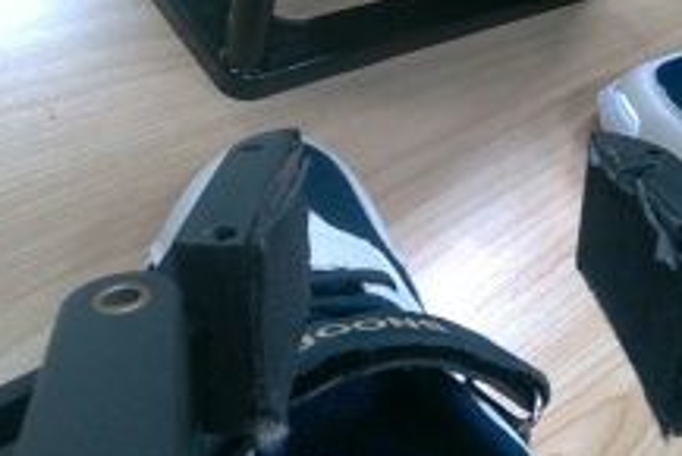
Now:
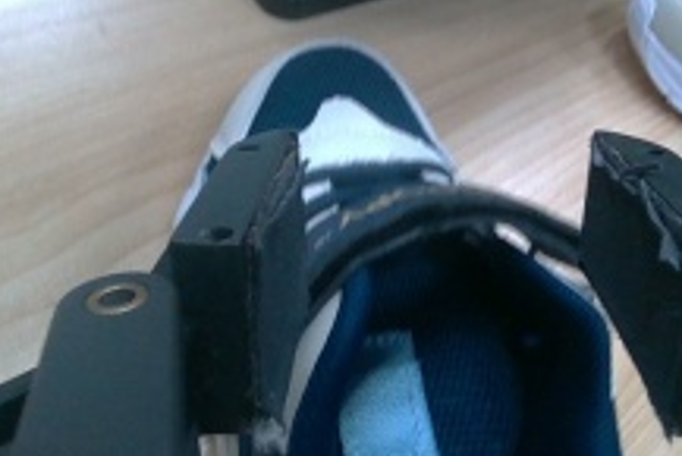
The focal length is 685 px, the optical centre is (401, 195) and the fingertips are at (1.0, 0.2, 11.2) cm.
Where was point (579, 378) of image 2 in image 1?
out of view
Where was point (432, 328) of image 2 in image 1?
out of view
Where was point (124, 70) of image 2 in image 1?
[72, 159]
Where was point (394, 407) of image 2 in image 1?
out of view
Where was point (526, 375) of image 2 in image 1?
out of view
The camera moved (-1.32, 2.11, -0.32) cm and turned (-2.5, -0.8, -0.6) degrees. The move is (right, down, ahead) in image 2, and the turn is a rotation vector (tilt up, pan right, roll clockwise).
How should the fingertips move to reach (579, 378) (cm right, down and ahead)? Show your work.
Match in image 1: out of view, so can't triangulate
Estimated depth ≈ 13.3 cm
Right of the camera = (x − centre x) × depth ÷ focal length = (579 − 401) × 13.3 ÷ 685 = 3.5 cm
Down from the camera = (y − centre y) × depth ÷ focal length = (378 − 195) × 13.3 ÷ 685 = 3.6 cm
From the fingertips = (right, down, depth) − fingertips = (3.5, 3.6, 13.3) − (1.0, 0.2, 11.2) = (2.5, 3.4, 2.1) cm
Between the fingers? no
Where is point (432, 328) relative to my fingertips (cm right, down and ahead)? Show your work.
Match in image 1: out of view, so can't triangulate
Estimated depth ≈ 15.5 cm
Right of the camera = (x − centre x) × depth ÷ focal length = (432 − 401) × 15.5 ÷ 685 = 0.7 cm
Down from the camera = (y − centre y) × depth ÷ focal length = (328 − 195) × 15.5 ÷ 685 = 3.0 cm
From the fingertips = (right, down, depth) − fingertips = (0.7, 3.0, 15.5) − (1.0, 0.2, 11.2) = (-0.3, 2.8, 4.3) cm
Between the fingers? no
